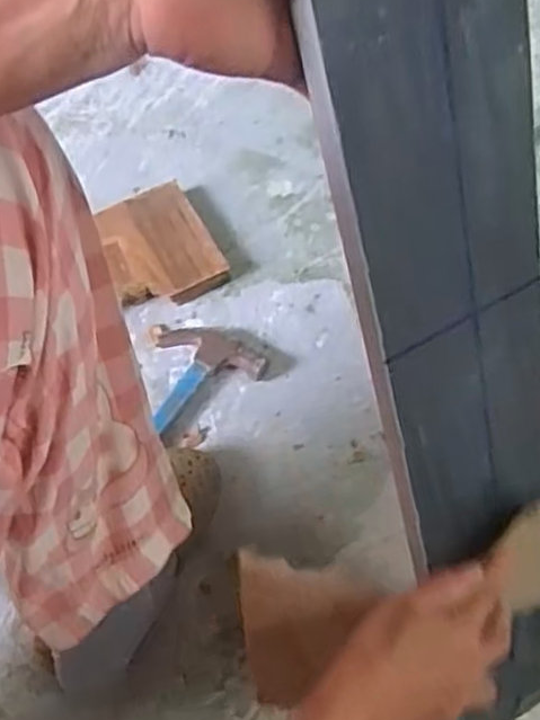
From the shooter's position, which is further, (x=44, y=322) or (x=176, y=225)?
(x=176, y=225)

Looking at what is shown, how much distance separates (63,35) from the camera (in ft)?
0.90

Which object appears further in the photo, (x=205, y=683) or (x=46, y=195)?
(x=205, y=683)

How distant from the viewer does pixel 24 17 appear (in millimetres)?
272

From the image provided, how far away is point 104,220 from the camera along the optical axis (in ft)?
2.67

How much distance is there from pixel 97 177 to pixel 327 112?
2.027ft

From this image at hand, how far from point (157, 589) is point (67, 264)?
0.36 metres

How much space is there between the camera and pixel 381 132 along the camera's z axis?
35.4 cm

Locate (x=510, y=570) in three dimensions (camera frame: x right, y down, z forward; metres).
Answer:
(0.154, 0.136, 0.471)

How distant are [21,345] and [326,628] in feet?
0.84

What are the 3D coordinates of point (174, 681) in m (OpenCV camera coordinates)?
(-0.081, 0.270, 0.596)

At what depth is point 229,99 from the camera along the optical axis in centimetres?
91.4

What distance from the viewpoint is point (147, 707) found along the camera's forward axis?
1.923 feet

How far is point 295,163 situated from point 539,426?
0.55 metres

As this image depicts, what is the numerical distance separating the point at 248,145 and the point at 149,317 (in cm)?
24.3

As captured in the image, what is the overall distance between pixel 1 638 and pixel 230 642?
19.8 cm

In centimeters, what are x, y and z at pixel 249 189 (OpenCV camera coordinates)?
(-2.3, -17.9, 86.9)

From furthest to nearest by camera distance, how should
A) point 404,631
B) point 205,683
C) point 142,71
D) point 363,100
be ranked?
point 142,71 → point 205,683 → point 404,631 → point 363,100

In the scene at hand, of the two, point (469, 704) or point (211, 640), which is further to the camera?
point (211, 640)

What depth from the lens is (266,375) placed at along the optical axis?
743 mm

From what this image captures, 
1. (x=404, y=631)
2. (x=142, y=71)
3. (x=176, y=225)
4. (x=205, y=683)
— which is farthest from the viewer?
(x=142, y=71)

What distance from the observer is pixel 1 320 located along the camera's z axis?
34.1 centimetres

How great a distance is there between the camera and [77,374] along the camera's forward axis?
0.40 m
